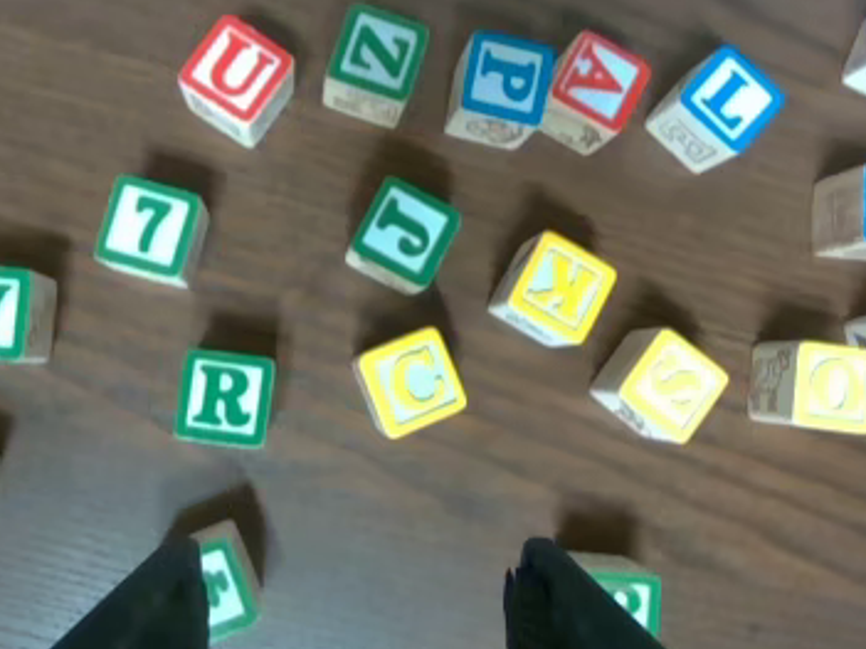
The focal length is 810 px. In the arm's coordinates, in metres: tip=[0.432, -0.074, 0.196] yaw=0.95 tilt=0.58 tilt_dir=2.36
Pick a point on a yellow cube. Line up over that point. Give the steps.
Yellow cube: pixel (408, 376)
Going straight down, the gripper lands at: (292, 456)
Offset right in the picture ≈ 0.037 m
Offset up in the picture ≈ 0.029 m
Picture right, in the arm's axes = (cos(yaw), sin(yaw)) = (cos(0.95), sin(0.95)) = (0.582, 0.813)
Picture up, in the arm's axes = (-sin(yaw), cos(yaw)) = (-0.813, 0.582)
Move = offset right * picture right + offset up * picture up = 0.037 * (0.582, 0.813) + 0.029 * (-0.813, 0.582) = (-0.002, 0.047) m
New position = tip + move = (0.432, -0.074) + (-0.002, 0.047) = (0.430, -0.027) m
Distance to move = sqrt((-0.002)^2 + 0.047^2) = 0.047 m
Lined up before moving (within 0.02 m)? 0.047 >= 0.02, so no
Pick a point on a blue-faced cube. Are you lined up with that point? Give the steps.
Blue-faced cube: pixel (709, 119)
Going straight down, the gripper lands at: (292, 456)
Offset right in the picture ≈ 0.146 m
Offset up in the picture ≈ 0.121 m
Picture right, in the arm's axes = (cos(yaw), sin(yaw)) = (cos(0.95), sin(0.95)) = (0.582, 0.813)
Picture up, in the arm's axes = (-sin(yaw), cos(yaw)) = (-0.813, 0.582)
Move = offset right * picture right + offset up * picture up = 0.146 * (0.582, 0.813) + 0.121 * (-0.813, 0.582) = (-0.013, 0.189) m
New position = tip + move = (0.432, -0.074) + (-0.013, 0.189) = (0.419, 0.115) m
Distance to move = sqrt((-0.013)^2 + 0.189^2) = 0.189 m
Lined up (within 0.02 m)? 0.189 >= 0.02, so no
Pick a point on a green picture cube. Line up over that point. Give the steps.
Green picture cube: pixel (376, 65)
Going straight down, the gripper lands at: (292, 456)
Offset right in the picture ≈ 0.025 m
Offset up in the picture ≈ 0.136 m
Picture right, in the arm's axes = (cos(yaw), sin(yaw)) = (cos(0.95), sin(0.95)) = (0.582, 0.813)
Picture up, in the arm's axes = (-sin(yaw), cos(yaw)) = (-0.813, 0.582)
Move = offset right * picture right + offset up * picture up = 0.025 * (0.582, 0.813) + 0.136 * (-0.813, 0.582) = (-0.096, 0.099) m
New position = tip + move = (0.432, -0.074) + (-0.096, 0.099) = (0.336, 0.025) m
Distance to move = sqrt((-0.096)^2 + 0.099^2) = 0.138 m
Lined up before moving (within 0.02 m)? 0.138 >= 0.02, so no
